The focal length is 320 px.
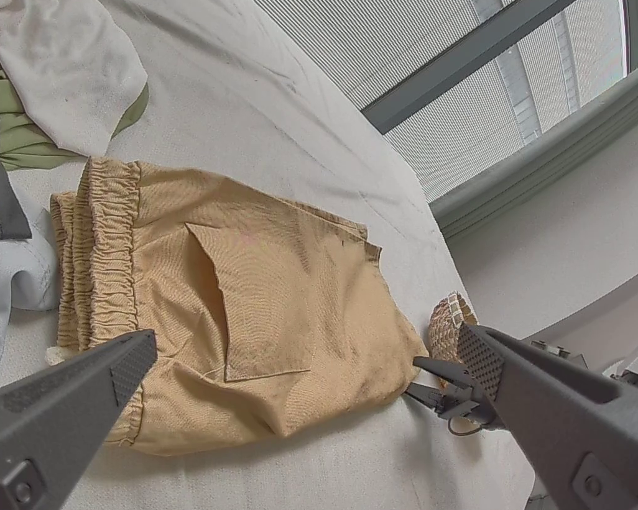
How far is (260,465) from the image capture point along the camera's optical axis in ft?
0.758

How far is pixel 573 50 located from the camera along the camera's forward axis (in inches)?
45.19

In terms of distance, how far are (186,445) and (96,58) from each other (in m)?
0.285

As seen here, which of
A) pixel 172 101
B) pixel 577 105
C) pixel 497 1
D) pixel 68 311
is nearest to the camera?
pixel 68 311

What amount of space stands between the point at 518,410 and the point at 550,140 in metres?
1.983

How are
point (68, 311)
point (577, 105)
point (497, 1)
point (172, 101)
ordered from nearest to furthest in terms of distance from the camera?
point (68, 311) < point (172, 101) < point (497, 1) < point (577, 105)

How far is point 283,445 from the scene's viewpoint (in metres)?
0.257

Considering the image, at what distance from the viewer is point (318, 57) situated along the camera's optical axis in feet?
3.662

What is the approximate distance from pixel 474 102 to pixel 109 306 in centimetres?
163.3

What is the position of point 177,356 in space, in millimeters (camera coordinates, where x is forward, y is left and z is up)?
(170, 76, -59)

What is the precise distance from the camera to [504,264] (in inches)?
74.25

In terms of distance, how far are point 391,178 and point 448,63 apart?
2.254 feet

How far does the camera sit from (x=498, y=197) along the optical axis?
1.786 meters

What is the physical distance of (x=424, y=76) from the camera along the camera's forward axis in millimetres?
1250

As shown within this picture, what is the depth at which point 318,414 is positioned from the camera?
25.2 cm

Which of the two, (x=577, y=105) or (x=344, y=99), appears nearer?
(x=344, y=99)

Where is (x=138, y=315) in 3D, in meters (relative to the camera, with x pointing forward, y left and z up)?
(0.161, 0.095, -0.036)

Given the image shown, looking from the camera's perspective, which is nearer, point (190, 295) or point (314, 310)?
point (190, 295)

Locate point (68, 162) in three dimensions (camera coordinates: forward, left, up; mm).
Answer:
(189, 183, 58)

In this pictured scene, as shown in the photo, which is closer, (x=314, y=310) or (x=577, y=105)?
(x=314, y=310)

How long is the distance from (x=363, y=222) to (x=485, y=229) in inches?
67.18

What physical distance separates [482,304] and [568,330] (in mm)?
613

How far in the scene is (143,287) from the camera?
17.3 centimetres
